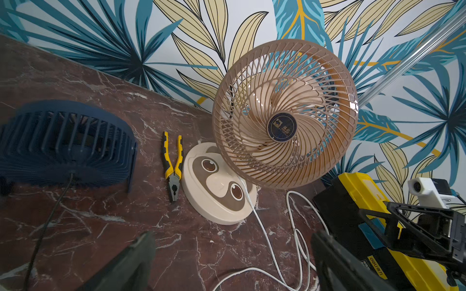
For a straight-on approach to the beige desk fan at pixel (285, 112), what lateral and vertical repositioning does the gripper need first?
right 95 millimetres, then up 4 millimetres

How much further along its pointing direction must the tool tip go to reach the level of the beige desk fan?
~222 millimetres

